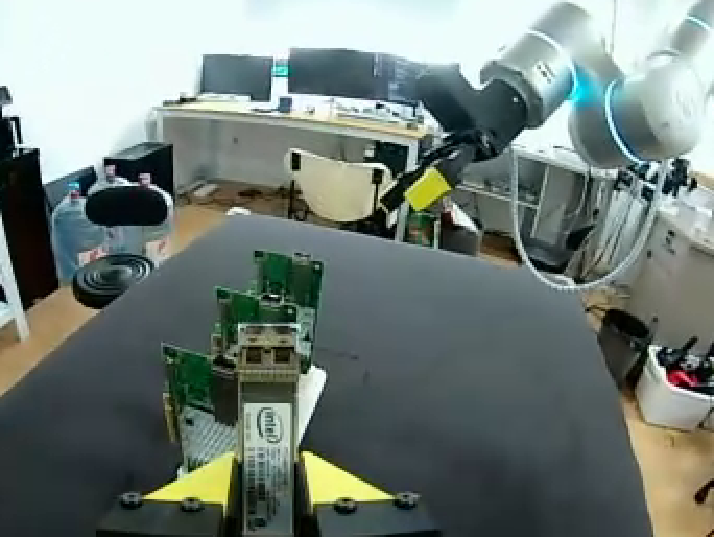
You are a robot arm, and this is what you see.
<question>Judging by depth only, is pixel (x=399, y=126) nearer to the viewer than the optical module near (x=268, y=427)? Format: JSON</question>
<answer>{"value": false}</answer>
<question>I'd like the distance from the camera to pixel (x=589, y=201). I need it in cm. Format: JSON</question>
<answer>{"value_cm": 240}</answer>
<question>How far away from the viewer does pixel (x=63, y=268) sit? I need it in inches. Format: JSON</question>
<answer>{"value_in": 71}</answer>
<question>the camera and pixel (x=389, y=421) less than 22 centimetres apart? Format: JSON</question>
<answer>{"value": false}</answer>
